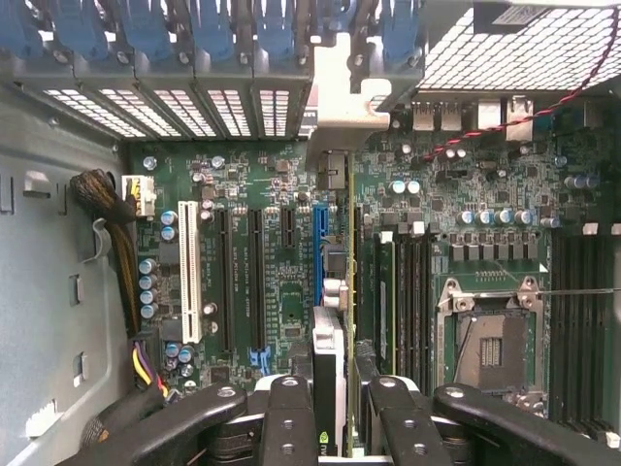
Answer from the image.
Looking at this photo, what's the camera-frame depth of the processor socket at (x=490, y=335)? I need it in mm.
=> 257 mm, roughly.
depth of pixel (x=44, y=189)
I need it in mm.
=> Approximately 156 mm.
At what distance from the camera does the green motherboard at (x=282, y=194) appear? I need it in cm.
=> Maybe 24.4 cm.
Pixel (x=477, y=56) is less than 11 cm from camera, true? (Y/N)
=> N
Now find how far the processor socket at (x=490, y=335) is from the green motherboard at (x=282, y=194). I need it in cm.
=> Straight line: 16.8 cm.
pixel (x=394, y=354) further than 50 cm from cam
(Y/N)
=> N
